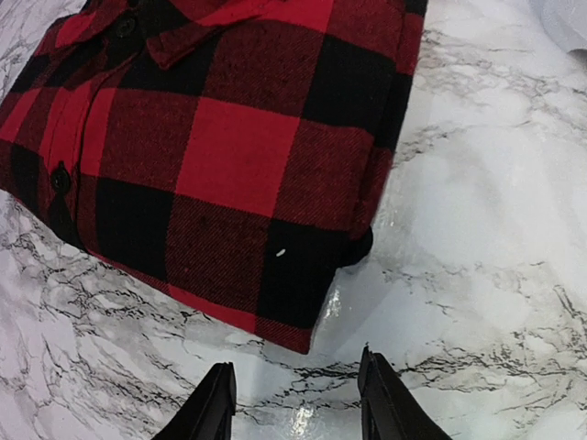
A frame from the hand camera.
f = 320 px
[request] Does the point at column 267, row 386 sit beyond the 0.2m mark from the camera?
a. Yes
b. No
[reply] b
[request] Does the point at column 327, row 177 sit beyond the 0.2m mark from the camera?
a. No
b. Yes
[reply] a
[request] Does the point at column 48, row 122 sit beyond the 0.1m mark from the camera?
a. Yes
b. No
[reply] a
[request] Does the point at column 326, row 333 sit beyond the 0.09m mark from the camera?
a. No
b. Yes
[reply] b
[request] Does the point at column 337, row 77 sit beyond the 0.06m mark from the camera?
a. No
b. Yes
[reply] b
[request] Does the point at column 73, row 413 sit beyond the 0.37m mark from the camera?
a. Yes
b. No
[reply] b
